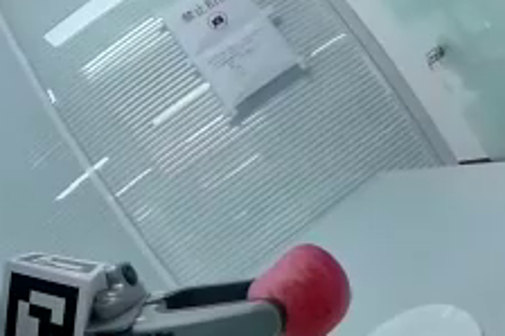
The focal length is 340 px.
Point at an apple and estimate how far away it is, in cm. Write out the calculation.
Position in the image: (300, 292)
Edges: (276, 259), (333, 329)
Apparent size = sqrt((333 - 276)^2 + (329 - 259)^2) = 90 px
Real size: about 6.3 cm
Distance from the camera = focal length * real size / apparent size = 340 * 6.3 / 90 = 23.8 cm
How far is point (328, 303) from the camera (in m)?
0.226
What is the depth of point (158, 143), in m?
1.167
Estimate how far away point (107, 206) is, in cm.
115.8
